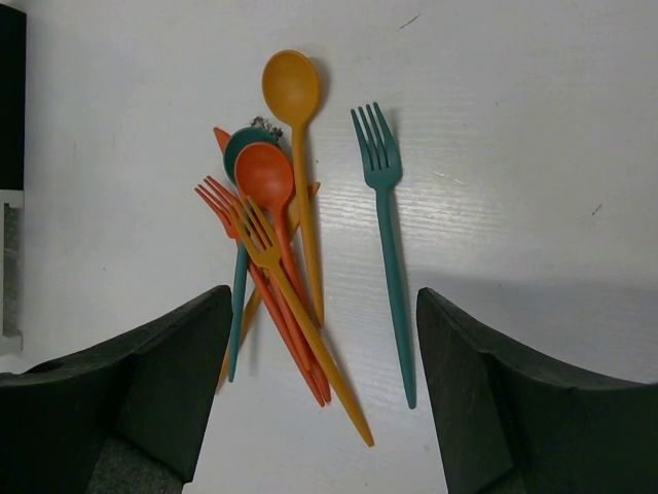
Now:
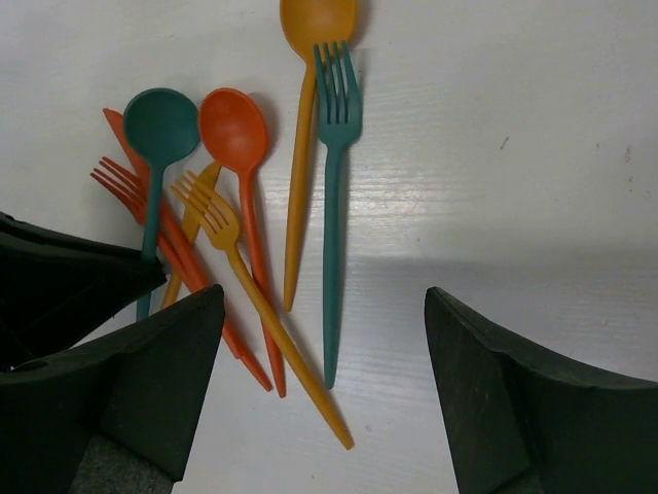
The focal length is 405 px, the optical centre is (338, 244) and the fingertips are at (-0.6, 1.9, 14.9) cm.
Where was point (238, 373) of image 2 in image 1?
[301, 389]
